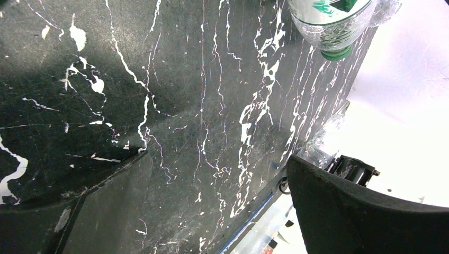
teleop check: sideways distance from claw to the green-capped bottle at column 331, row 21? 8.0 cm to the right
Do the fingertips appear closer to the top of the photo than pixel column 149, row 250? yes
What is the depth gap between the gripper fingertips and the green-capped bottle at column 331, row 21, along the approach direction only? 8.0 cm
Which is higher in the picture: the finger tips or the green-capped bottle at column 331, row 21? the green-capped bottle at column 331, row 21
